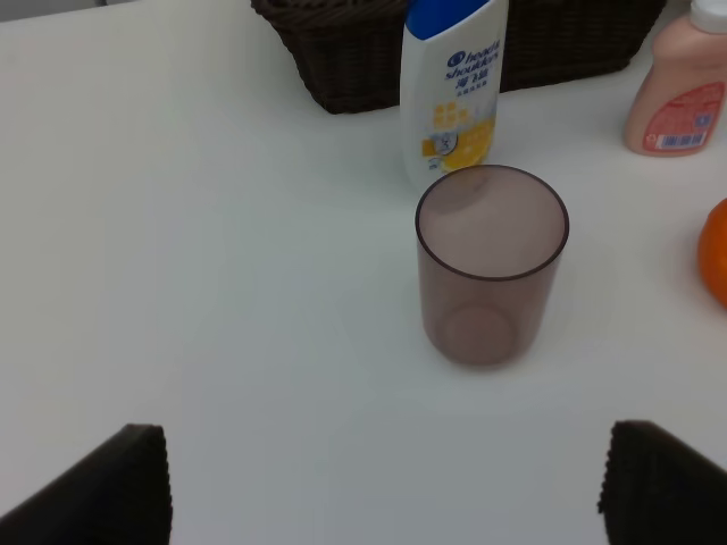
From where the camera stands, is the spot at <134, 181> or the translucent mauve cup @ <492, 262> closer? The translucent mauve cup @ <492, 262>.
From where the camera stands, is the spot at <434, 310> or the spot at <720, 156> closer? The spot at <434, 310>.
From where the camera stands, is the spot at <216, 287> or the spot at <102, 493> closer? The spot at <102, 493>.
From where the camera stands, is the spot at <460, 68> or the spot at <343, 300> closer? The spot at <460, 68>.
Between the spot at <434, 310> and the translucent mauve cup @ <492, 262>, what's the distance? 41 mm.
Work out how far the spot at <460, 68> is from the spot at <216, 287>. 196 mm.
